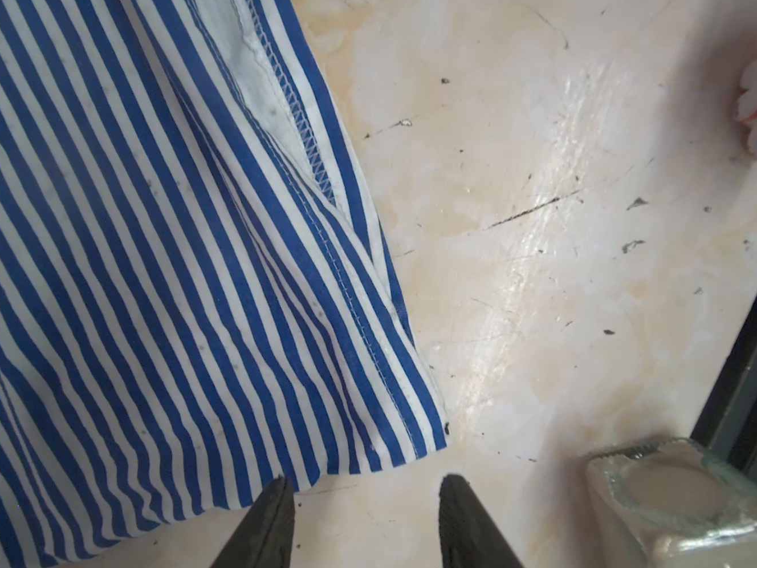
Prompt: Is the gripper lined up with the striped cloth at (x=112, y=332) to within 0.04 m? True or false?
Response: False

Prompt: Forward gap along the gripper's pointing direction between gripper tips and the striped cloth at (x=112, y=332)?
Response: Approximately 6.1 cm.

